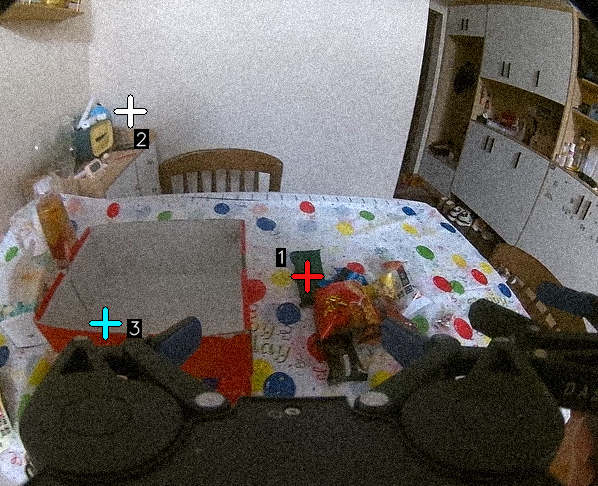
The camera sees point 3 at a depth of thirty-five centimetres.
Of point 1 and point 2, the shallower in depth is point 1.
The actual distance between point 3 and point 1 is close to thirty-three centimetres.
